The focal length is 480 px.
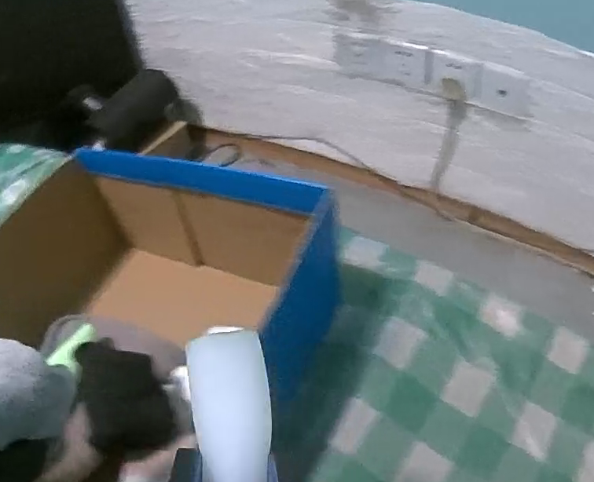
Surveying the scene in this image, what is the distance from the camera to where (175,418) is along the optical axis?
0.845 feet

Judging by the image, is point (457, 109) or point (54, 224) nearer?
point (54, 224)

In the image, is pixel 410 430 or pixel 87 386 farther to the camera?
pixel 410 430

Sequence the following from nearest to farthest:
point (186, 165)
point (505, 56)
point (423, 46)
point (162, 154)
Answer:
1. point (186, 165)
2. point (505, 56)
3. point (423, 46)
4. point (162, 154)

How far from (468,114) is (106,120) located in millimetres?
684

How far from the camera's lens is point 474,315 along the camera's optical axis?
33.5cm

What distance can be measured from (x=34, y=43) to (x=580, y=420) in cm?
100.9

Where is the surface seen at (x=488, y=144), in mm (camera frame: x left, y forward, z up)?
(-341, 812, 183)

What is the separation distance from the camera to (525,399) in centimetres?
29.9

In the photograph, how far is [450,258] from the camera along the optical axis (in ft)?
2.876

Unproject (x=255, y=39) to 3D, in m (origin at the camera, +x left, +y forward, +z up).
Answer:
(0.069, 0.900, 0.402)

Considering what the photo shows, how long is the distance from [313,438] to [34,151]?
19.22 inches

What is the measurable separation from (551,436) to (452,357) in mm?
93

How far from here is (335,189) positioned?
101.2cm

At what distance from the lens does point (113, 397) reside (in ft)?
0.777

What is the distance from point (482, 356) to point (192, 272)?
241 mm

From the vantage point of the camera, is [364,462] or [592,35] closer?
[364,462]

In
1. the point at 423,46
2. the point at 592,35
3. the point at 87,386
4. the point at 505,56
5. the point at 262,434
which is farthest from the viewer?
the point at 423,46

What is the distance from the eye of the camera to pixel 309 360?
0.321 m

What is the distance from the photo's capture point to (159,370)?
316mm

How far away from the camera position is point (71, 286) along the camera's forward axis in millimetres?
384

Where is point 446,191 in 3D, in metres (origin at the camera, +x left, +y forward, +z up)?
(-0.296, 0.933, 0.106)

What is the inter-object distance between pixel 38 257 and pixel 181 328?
0.428ft
